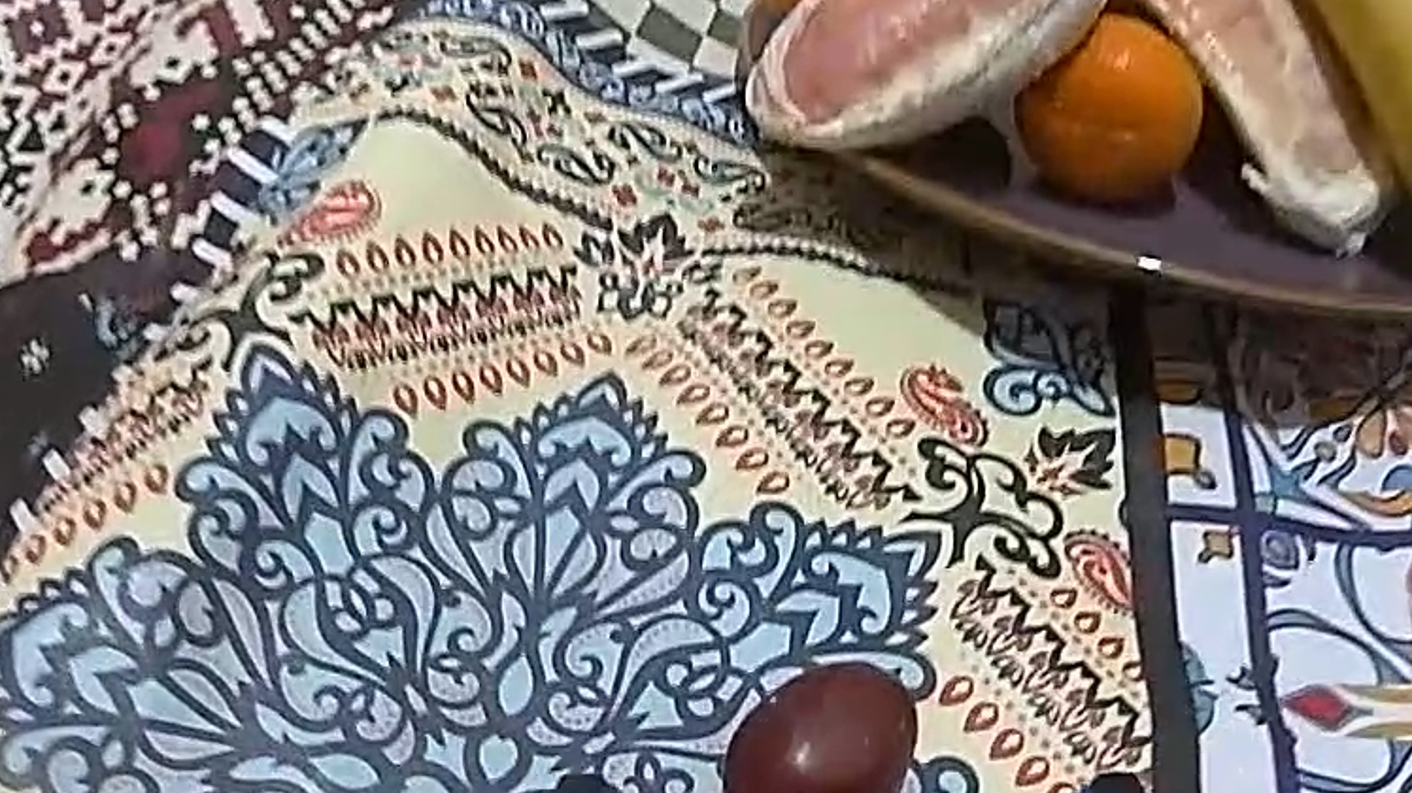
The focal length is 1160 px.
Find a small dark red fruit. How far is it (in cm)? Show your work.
Pixel: (816, 763)
Opposite edges: (725, 761), (910, 761)
Apparent span = 910 − 725 = 185 px
Physical span ≈ 2.2 cm
Distance from the camera = focal length × physical span / apparent span = 1160 × 2.2 / 185 = 13.8 cm
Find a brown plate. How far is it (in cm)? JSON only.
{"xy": [1193, 218], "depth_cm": 22.4}
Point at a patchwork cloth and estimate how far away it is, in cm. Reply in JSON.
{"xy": [291, 372], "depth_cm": 15.0}
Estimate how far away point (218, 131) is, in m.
0.201
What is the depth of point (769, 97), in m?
0.186
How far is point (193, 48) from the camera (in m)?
0.213
